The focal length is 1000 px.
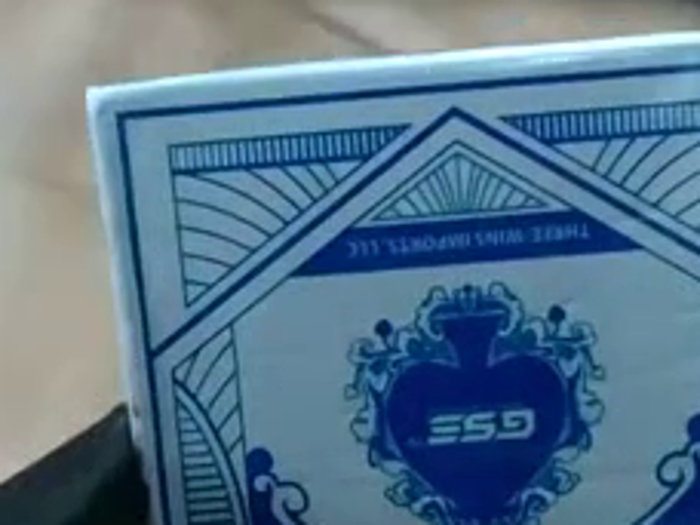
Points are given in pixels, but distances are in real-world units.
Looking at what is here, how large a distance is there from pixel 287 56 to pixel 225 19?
0.058m

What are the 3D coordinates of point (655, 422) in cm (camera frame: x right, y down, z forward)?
(2.8, 1.5, 9.0)

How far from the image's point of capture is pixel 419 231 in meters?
0.089

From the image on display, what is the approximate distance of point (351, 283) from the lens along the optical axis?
9.0 cm

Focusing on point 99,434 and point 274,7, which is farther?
point 274,7

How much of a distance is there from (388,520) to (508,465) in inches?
0.48

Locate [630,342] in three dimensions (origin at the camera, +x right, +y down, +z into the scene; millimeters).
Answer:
(26, 7, 90)

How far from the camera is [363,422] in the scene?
91 millimetres

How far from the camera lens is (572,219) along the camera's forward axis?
89 millimetres

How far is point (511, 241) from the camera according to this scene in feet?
0.292

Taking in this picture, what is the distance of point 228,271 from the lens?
9.0cm

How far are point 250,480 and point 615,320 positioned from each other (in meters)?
0.037

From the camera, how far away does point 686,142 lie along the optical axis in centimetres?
8.8

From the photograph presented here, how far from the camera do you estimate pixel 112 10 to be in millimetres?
602

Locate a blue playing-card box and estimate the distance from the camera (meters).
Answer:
(468, 428), 0.091 meters

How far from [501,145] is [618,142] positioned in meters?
0.011
